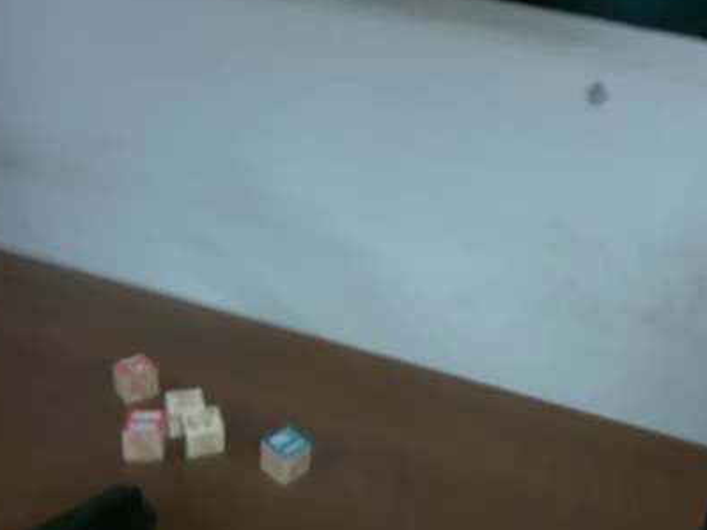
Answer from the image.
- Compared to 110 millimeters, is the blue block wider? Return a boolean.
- false
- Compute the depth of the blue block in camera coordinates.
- 480 millimeters
